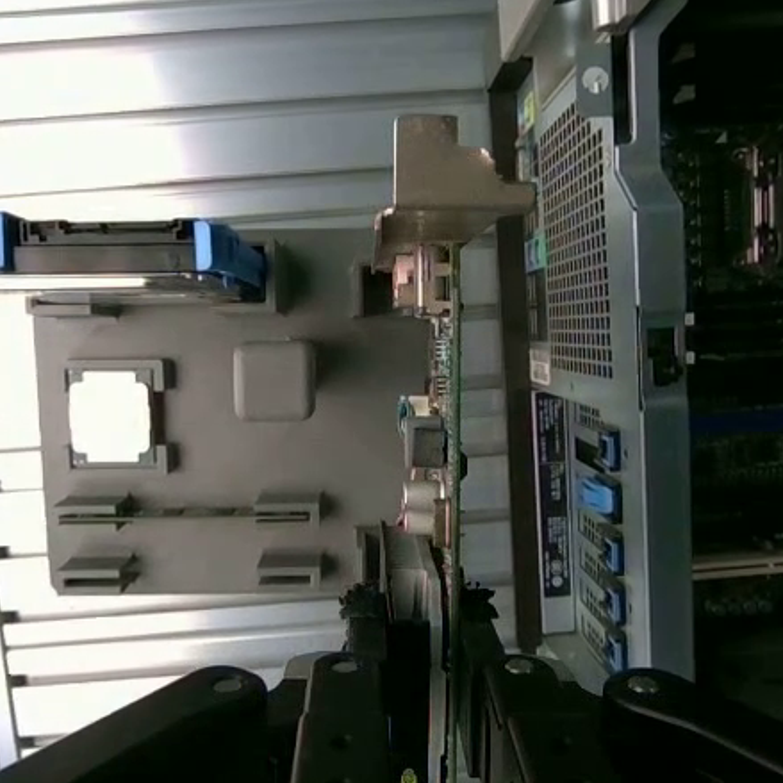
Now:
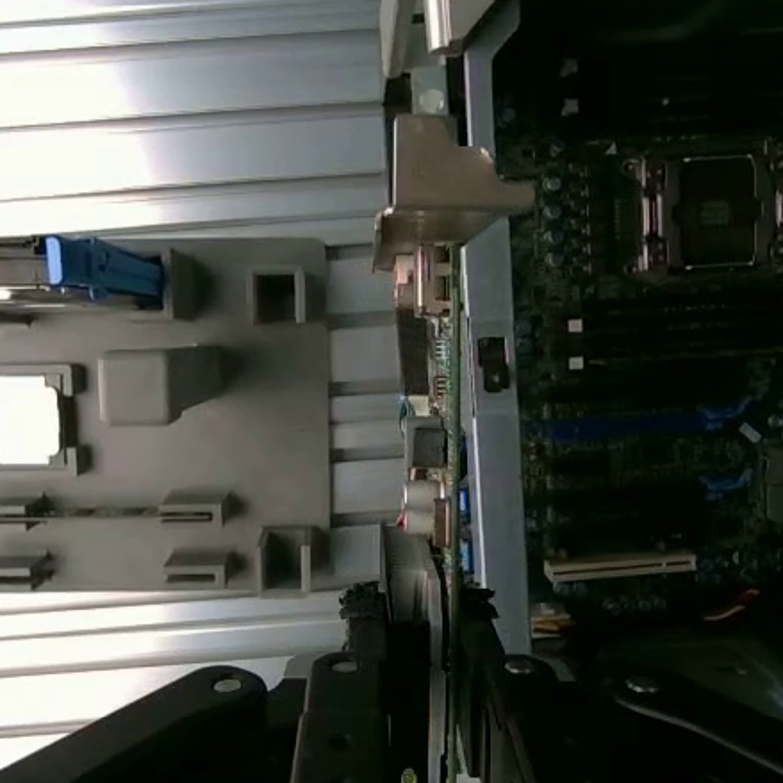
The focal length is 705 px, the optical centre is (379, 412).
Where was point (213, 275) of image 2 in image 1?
[308, 267]
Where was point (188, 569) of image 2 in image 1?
[282, 571]
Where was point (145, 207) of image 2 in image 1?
[237, 197]
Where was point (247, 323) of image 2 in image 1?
[346, 317]
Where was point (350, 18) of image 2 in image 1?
[452, 2]
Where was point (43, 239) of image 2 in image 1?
[189, 223]
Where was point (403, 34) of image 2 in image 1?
[540, 15]
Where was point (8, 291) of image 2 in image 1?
[143, 279]
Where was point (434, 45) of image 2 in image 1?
[601, 22]
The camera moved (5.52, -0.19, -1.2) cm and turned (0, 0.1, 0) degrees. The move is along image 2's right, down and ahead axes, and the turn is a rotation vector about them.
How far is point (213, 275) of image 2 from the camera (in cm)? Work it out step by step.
In image 1: (308, 267)
Lens distortion: small
Corrected for the turn = (308, 267) rotated by (0, -0.1, 0) degrees = (307, 267)
Shift in x = 307 − 213 = 94 px
Pixels from centre = 307 − 379 = -72 px
Depth = (focal length × move right − pixels from centre × move ahead) / shift = (705 × 5.52 − (-72) × (-1.2)) / 94 = (3891.6 − 86.4) / 94 = 3805.2 / 94 = 40.5 cm
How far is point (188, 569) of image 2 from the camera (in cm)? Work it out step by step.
In image 1: (282, 571)
Lens distortion: small
Corrected for the turn = (282, 571) rotated by (0, -0.1, 0) degrees = (281, 571)
Shift in x = 281 − 188 = 93 px
Pixels from centre = 281 − 379 = -98 px
Depth = (focal length × move right − pixels from centre × move ahead) / shift = (705 × 5.52 − (-98) × (-1.2)) / 93 = (3891.6 − 117.6) / 93 = 3774 / 93 = 40.6 cm
